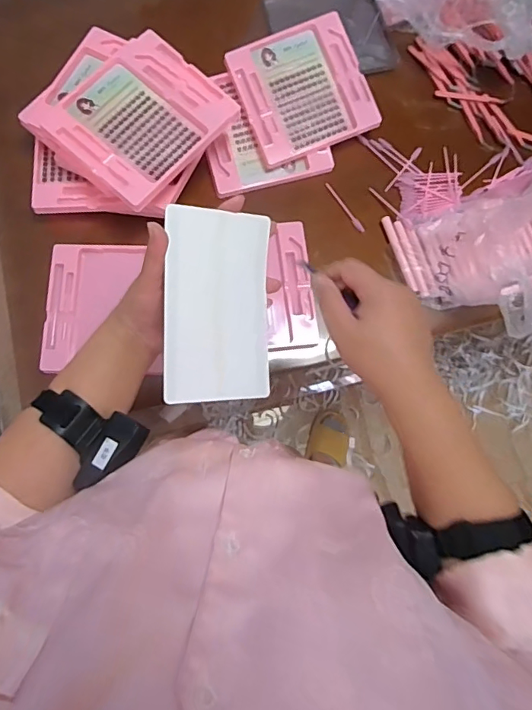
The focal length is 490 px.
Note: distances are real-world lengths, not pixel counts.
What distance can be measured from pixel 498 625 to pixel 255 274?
0.322 m

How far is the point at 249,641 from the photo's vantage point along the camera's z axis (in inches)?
10.50

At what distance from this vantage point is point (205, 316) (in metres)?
0.444

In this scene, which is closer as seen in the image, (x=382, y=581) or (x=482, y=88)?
(x=382, y=581)

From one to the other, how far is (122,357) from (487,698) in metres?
0.345

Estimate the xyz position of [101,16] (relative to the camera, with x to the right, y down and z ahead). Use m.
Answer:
(-0.303, -0.622, 0.814)

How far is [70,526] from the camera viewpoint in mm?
306

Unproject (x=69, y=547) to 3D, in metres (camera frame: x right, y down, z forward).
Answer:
(-0.117, 0.112, 0.291)

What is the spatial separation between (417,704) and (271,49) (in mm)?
813

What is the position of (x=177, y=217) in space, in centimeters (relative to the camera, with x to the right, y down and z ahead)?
(-8.0, -12.3, 41.8)

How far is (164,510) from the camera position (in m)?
0.343

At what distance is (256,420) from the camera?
1564mm

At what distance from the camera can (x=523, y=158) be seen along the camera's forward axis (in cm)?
80.8

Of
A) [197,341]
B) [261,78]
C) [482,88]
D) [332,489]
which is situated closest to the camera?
[332,489]

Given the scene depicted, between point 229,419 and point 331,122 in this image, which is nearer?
point 331,122

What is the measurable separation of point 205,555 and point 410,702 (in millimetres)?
128

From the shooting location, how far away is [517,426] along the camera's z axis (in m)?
1.591

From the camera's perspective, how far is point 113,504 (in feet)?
1.109

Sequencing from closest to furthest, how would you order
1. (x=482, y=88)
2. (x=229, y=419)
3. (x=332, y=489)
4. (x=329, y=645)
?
(x=329, y=645), (x=332, y=489), (x=482, y=88), (x=229, y=419)

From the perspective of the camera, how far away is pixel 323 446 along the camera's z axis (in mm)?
1502

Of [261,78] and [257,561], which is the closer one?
[257,561]

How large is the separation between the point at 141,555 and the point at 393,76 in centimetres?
85.0

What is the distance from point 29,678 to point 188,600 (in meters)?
0.085
